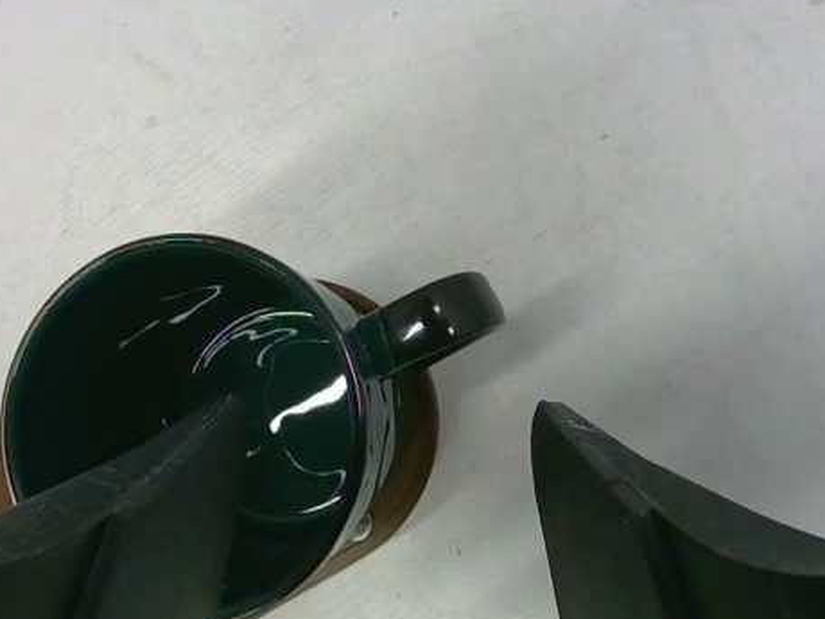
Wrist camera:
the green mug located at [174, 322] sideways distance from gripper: Left: 6.1 centimetres
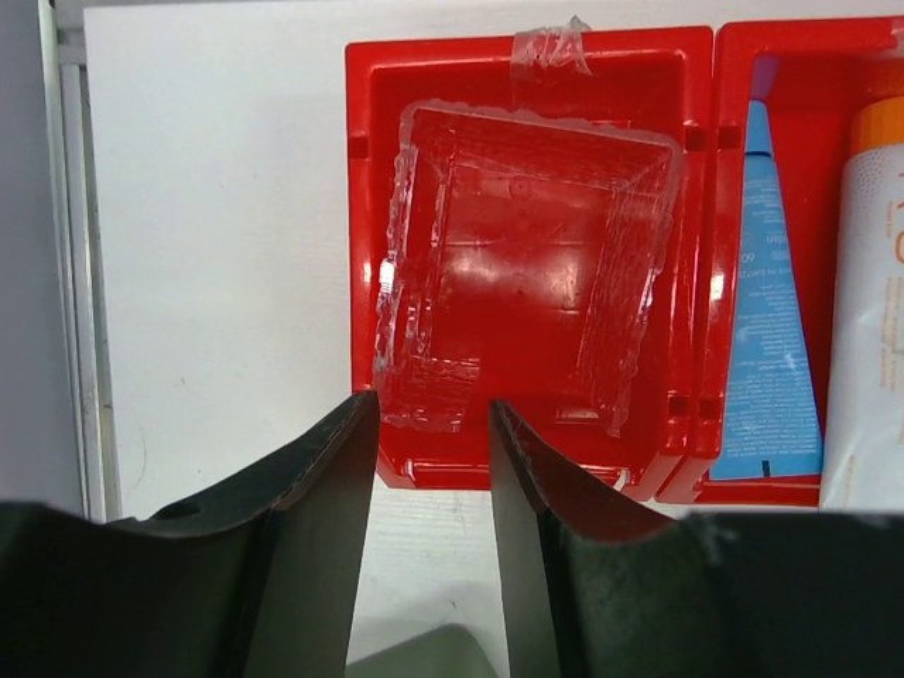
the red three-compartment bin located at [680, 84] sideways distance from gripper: Right: 7.8 centimetres
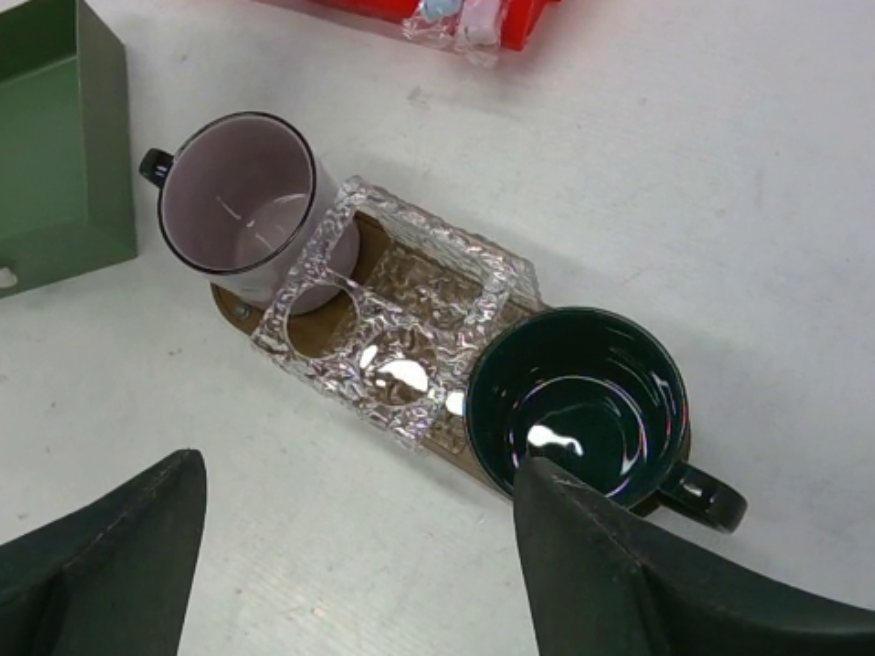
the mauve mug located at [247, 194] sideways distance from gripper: Left: 7.0 centimetres
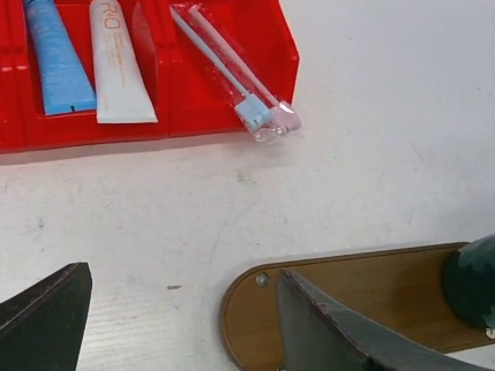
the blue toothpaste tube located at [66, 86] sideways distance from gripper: Left: 10.7 centimetres
